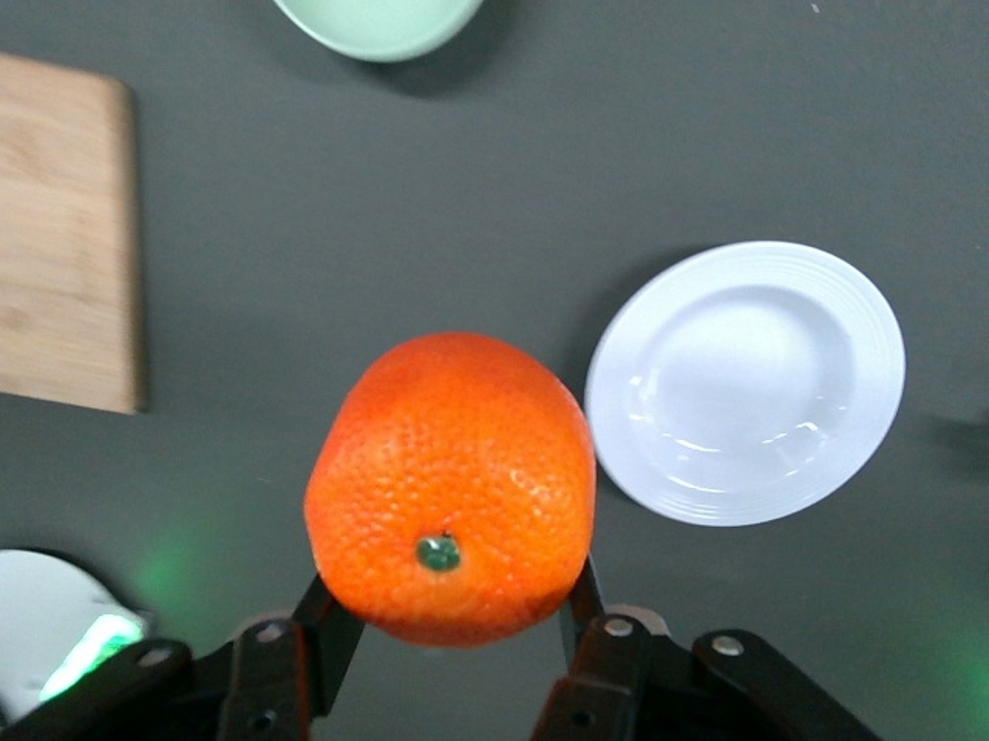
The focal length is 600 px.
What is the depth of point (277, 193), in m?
0.410
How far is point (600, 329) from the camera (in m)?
0.441
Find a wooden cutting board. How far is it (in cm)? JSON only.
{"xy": [70, 286], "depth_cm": 42.4}
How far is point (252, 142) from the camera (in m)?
0.398
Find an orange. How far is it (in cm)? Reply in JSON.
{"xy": [452, 490], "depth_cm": 12.0}
